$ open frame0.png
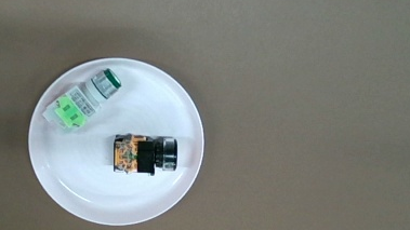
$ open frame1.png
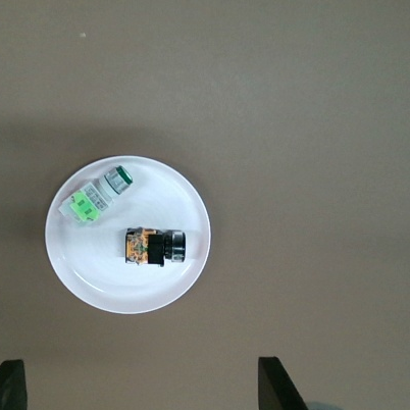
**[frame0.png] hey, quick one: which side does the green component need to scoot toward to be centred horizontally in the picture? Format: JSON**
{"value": "right"}

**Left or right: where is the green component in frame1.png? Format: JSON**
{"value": "left"}

